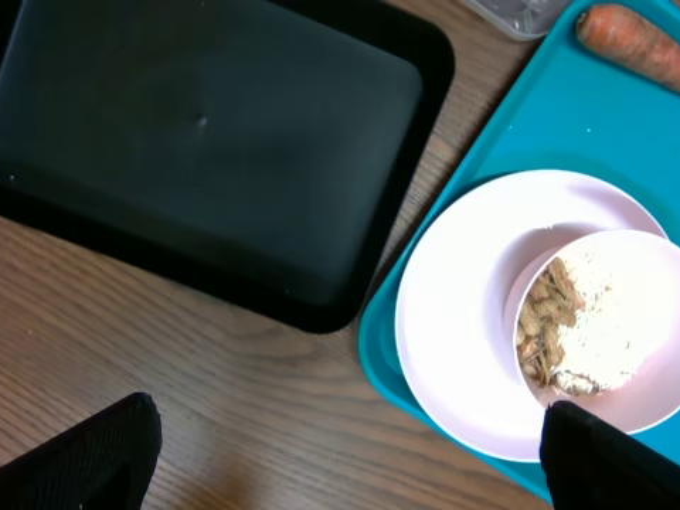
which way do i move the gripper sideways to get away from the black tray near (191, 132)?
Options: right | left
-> right
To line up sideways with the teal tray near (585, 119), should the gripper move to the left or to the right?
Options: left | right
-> right
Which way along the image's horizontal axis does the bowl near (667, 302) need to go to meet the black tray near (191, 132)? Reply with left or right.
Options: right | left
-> left
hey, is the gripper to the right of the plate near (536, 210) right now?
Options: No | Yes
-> No
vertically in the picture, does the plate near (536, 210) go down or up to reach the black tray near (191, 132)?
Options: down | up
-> up
